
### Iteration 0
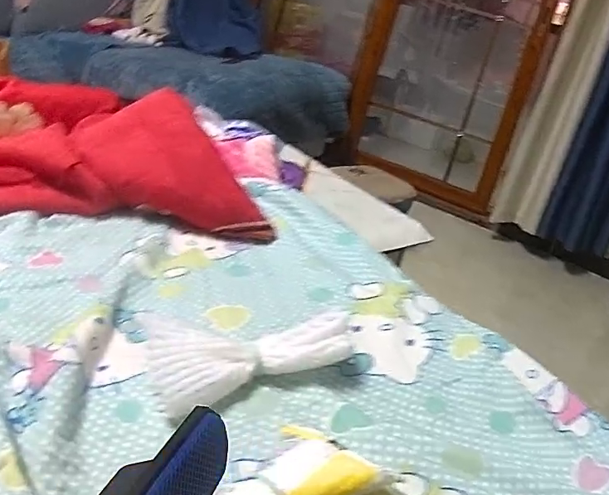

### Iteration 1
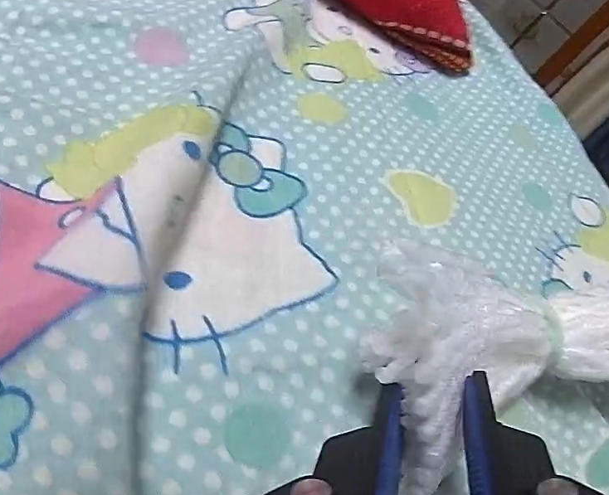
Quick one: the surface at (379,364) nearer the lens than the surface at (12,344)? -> No
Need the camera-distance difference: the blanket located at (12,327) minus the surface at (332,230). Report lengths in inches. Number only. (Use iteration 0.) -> -8.0
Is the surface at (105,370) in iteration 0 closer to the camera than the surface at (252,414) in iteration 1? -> No
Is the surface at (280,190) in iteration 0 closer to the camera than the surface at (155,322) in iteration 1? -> No
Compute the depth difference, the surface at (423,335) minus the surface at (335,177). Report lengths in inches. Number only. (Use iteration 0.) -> -29.1
